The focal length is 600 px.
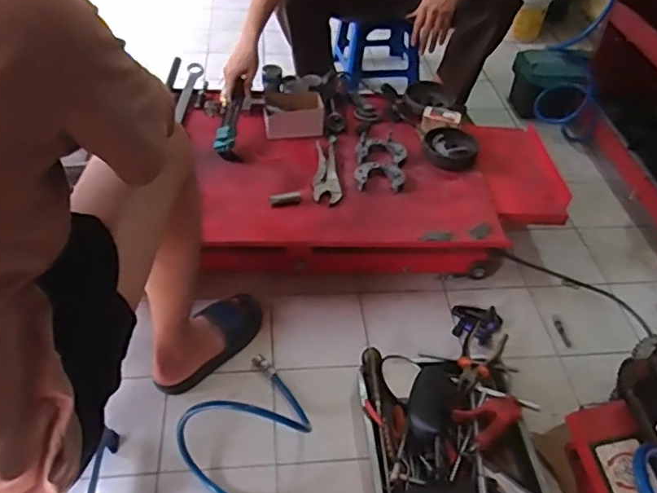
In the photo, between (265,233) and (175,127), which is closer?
(175,127)

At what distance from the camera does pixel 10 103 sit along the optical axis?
501 mm

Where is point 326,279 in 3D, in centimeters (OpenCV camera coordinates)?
(-0.3, 7.8, 139.2)

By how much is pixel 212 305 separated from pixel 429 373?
0.48 meters

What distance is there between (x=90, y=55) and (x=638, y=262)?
1.44m

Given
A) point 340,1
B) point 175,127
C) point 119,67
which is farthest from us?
point 340,1

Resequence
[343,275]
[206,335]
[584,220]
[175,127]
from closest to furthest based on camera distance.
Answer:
[175,127]
[206,335]
[343,275]
[584,220]

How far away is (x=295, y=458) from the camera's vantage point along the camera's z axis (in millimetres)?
1072

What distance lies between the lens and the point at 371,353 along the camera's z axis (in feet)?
3.88

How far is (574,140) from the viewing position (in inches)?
75.72

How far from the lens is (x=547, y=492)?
1002mm

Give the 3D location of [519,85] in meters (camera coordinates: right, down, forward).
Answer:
(0.697, -0.585, 2.169)

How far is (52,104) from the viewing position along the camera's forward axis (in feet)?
1.75

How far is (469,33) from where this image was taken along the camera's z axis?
1.70 metres

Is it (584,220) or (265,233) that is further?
(584,220)

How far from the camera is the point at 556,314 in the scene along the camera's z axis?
138.4cm

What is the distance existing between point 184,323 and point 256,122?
63.4 centimetres

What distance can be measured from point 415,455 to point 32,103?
831 mm

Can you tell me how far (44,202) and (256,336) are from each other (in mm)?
747

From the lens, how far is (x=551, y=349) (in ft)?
4.28

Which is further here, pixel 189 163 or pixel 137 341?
pixel 137 341

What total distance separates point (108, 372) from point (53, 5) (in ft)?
1.54

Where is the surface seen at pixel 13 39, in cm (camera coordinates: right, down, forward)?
(-25.3, -16.6, 49.4)
